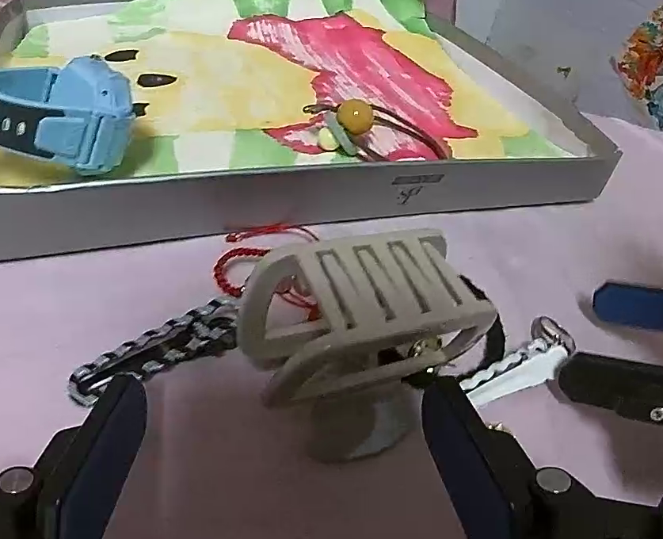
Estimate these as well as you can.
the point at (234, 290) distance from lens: 0.16m
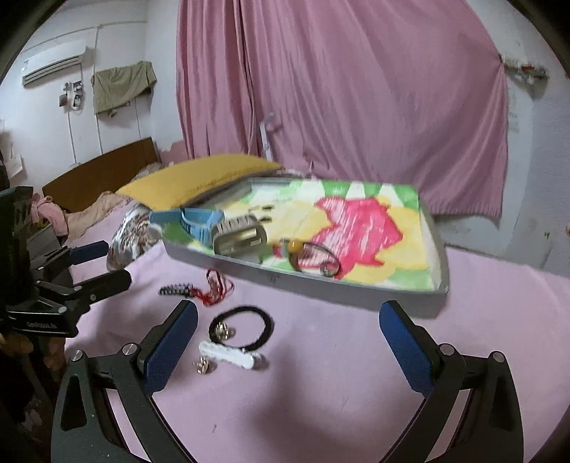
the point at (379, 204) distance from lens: 0.34m
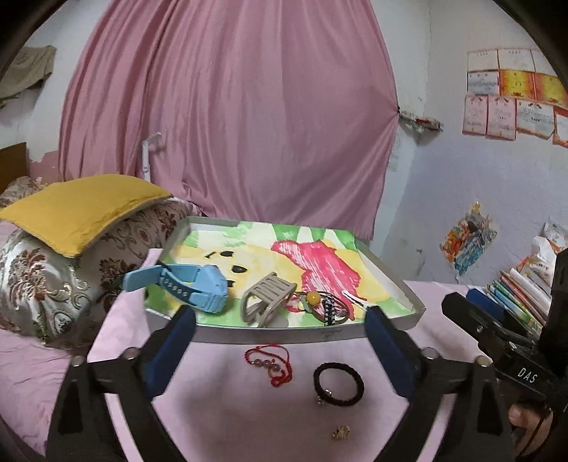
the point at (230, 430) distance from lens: 0.12m
